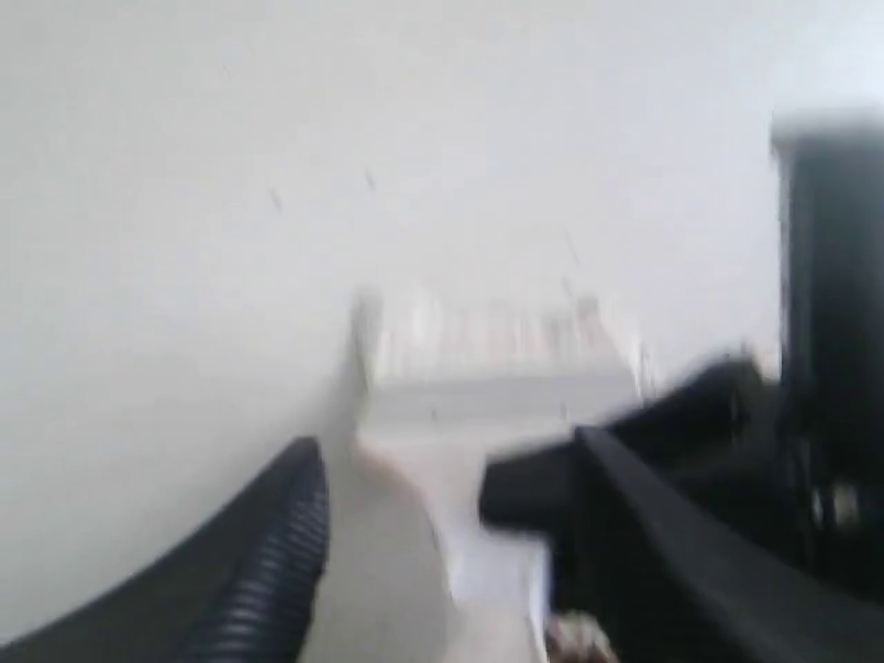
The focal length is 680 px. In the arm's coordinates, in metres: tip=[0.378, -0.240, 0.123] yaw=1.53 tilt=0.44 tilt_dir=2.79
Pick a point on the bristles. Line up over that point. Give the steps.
Bristles: pixel (484, 340)
Where the gripper would land: (390, 406)
Gap right in the picture ~ 0.037 m
Gap up in the picture ~ 0.025 m
Picture right, in the arm's axes = (cos(yaw), sin(yaw)) = (cos(1.53), sin(1.53)) = (0.041, 0.999)
Picture up, in the arm's axes = (-sin(yaw), cos(yaw)) = (-0.999, 0.041)
Move = gap right * picture right + gap up * picture up = 0.037 * (0.041, 0.999) + 0.025 * (-0.999, 0.041) = (-0.023, 0.038) m
New position = tip + move = (0.378, -0.240) + (-0.023, 0.038) = (0.355, -0.202) m
Length of the move = sqrt((-0.023)**2 + 0.038**2) = 0.044 m
Lined up already (within 0.02 m)? 0.044 >= 0.02, so no
